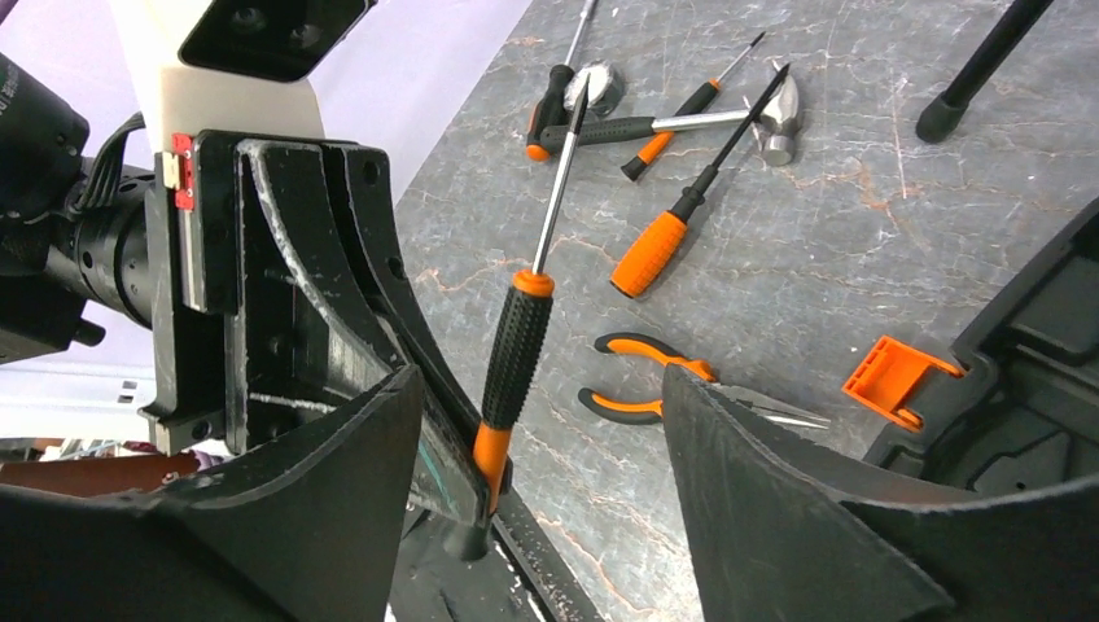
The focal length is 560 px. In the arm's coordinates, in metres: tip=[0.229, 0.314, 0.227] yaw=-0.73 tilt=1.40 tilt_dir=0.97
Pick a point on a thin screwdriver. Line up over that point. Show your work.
Thin screwdriver: at (528, 303)
Going straight down, the gripper lands at: (542, 377)
Error right in the picture ~ 0.005 m, after correcting for the viewing angle (in raw pixels, the point is left of the landing spot)
Error up in the picture ~ 0.015 m
Picture right, in the arm's axes = (cos(yaw), sin(yaw)) = (cos(-0.73), sin(-0.73)) = (0.745, -0.667)
Picture up, in the arm's axes = (-sin(yaw), cos(yaw)) = (0.667, 0.745)
Move = error right * picture right + error up * picture up = 0.005 * (0.745, -0.667) + 0.015 * (0.667, 0.745) = (0.014, 0.008) m
Target = tip + move = (0.229, 0.314) + (0.014, 0.008) = (0.243, 0.322) m
Length of the move = sqrt(0.014**2 + 0.008**2) = 0.016 m
Lined up before the move (within 0.02 m)? 0.016 < 0.02, so yes
